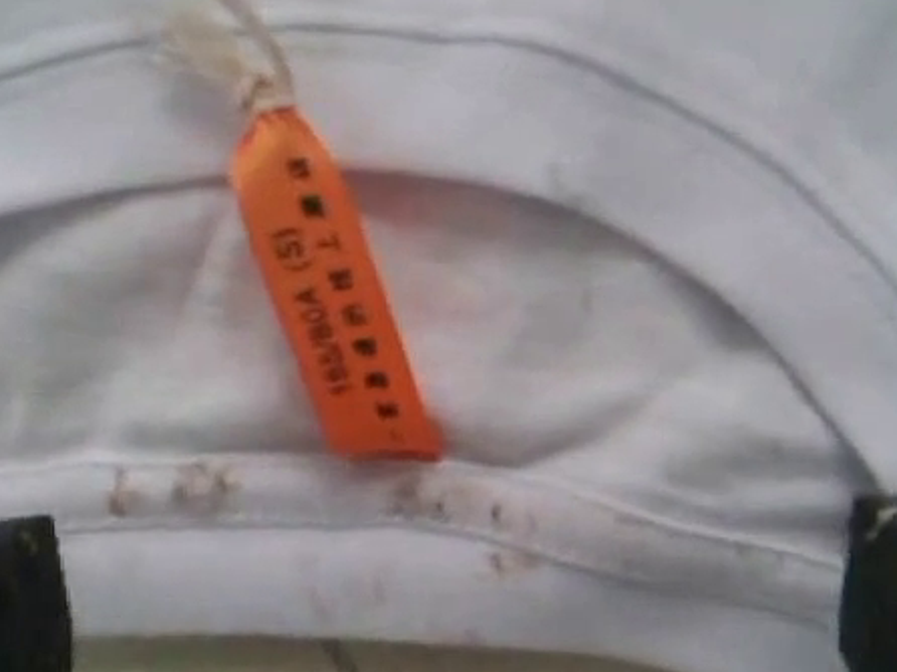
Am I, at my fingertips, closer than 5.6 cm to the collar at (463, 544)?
Yes

